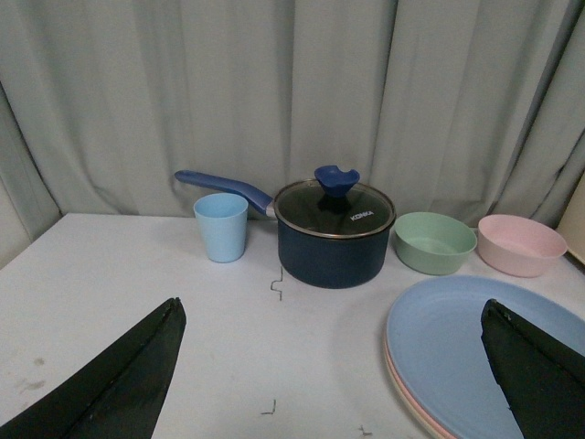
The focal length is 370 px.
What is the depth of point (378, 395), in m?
0.36
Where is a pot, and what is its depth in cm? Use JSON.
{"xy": [344, 249], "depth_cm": 45.7}
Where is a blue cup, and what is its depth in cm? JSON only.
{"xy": [226, 229], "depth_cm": 50.2}
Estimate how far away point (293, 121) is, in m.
0.52
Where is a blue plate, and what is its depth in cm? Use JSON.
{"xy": [433, 326], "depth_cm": 42.8}
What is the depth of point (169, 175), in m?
0.58
